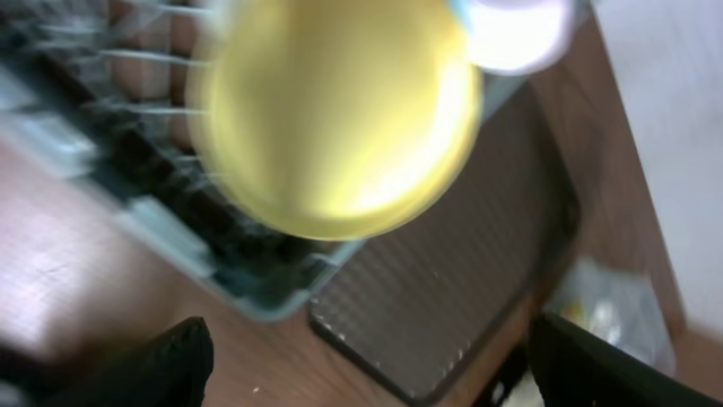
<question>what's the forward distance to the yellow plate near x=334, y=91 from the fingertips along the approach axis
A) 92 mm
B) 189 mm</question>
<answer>B) 189 mm</answer>
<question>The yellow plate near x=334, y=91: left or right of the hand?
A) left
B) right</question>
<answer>A) left</answer>
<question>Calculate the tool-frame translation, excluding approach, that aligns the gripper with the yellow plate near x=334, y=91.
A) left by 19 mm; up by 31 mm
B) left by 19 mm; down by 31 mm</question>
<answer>A) left by 19 mm; up by 31 mm</answer>
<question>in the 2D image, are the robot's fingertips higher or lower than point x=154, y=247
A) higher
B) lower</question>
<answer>B) lower</answer>
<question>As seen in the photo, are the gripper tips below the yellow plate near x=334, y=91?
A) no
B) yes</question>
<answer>B) yes</answer>
